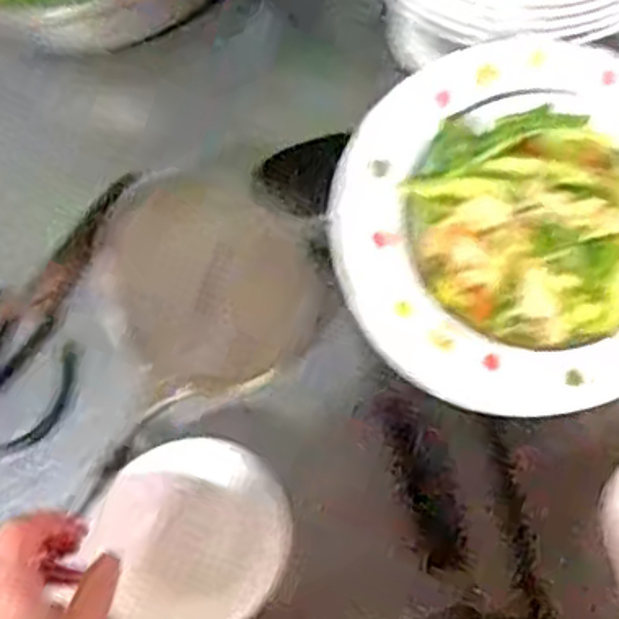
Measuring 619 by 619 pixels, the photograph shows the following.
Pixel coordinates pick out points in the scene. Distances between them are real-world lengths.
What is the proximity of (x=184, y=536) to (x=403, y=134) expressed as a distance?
289 millimetres

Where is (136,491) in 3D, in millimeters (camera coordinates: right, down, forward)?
(-106, 112, 604)

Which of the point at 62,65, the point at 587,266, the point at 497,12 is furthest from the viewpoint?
the point at 62,65

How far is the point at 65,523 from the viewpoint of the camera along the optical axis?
0.546 meters

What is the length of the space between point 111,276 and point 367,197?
8.89 inches

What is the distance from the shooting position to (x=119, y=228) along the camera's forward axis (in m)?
0.690

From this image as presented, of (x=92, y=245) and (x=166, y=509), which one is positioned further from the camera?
(x=92, y=245)

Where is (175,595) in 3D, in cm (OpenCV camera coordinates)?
(-8.4, 18.1, 62.2)

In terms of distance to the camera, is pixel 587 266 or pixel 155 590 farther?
pixel 155 590

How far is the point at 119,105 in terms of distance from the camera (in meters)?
0.810

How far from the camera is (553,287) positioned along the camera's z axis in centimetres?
51.5

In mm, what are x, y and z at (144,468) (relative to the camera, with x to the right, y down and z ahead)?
(-101, 98, 606)

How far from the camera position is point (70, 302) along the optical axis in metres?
0.697

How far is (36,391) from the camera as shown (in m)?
0.688

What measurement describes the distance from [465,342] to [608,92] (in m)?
0.173

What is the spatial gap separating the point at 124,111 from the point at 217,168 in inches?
6.67

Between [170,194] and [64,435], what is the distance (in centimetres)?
18.2

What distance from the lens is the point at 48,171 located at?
0.794 metres

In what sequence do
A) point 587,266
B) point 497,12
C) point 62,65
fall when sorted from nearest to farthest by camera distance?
point 587,266
point 497,12
point 62,65

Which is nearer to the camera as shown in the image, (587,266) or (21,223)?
(587,266)

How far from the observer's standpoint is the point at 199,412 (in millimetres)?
672

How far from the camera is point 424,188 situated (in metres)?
0.553

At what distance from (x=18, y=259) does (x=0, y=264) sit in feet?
0.049
